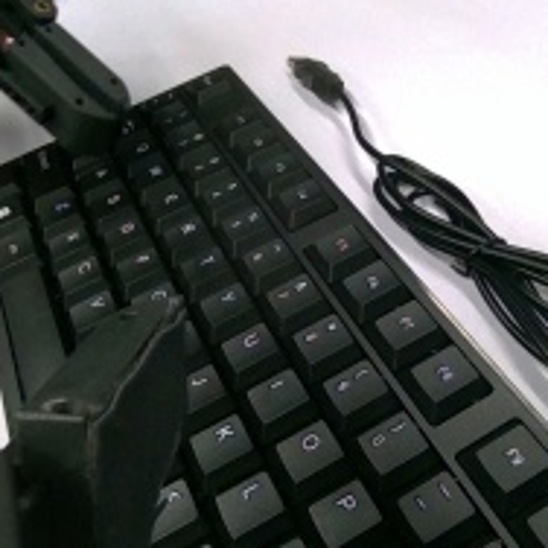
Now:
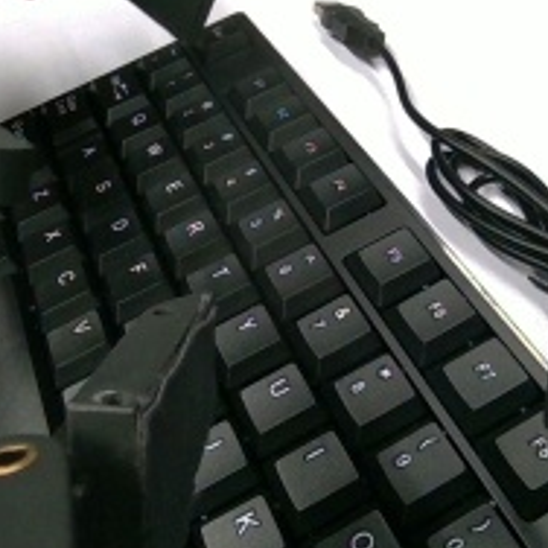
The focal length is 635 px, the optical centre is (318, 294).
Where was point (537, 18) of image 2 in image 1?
[468, 70]
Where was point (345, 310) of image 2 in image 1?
[303, 284]
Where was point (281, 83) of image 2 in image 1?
[258, 119]
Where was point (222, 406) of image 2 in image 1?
[208, 356]
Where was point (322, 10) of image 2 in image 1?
[294, 63]
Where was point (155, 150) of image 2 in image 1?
[156, 171]
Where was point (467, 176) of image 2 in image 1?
[405, 190]
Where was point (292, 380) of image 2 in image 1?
[261, 334]
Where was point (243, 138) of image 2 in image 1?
[226, 161]
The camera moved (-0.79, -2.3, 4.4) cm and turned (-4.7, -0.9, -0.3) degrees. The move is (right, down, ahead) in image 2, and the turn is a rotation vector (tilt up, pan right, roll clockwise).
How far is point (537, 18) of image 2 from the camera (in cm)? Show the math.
Same point in image 1: (468, 70)
Lens distortion: small
With the camera's turn undone = (468, 70) rotated by (4.7, 0.9, 0.3) degrees = (485, 9)
Parallax in x = 485 − 537 = -52 px
Pixels from centre = 485 − 318 = 167 px
Depth = (focal length × move right − pixels from centre × move ahead) / parallax = (635 × (-0.79) − 167 × 4.4) / (-52) = (-501.65 − 734.8) / (-52) = -1236.45 / (-52) = 23.8 cm
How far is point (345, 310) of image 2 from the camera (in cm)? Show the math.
Same point in image 1: (303, 284)
Lens distortion: small
With the camera's turn undone = (303, 284) rotated by (4.7, 0.9, 0.3) degrees = (313, 232)
Parallax in y = 232 − 310 = -78 px
Pixels from centre = 232 − 294 = -62 px
Depth = (focal length × move down − pixels from centre × move ahead) / parallax = (635 × (-2.3) − (-62) × 4.4) / (-78) = (-1460.5 − (-272.8)) / (-78) = -1187.7 / (-78) = 15.2 cm
